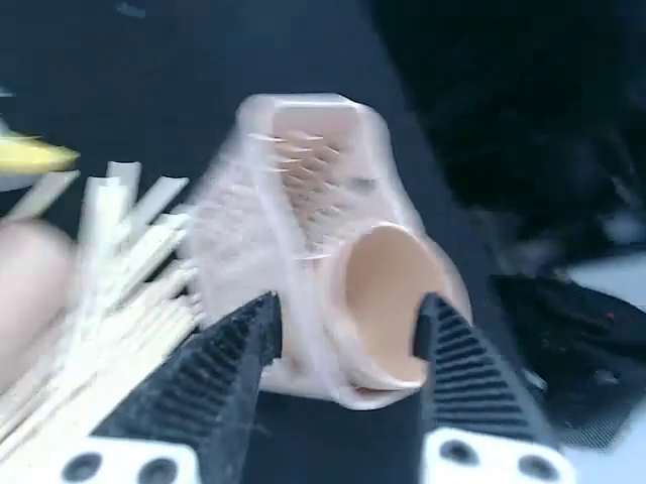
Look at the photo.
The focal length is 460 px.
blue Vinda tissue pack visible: No.
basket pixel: x=302, y=170
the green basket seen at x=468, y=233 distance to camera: No green basket in this image.
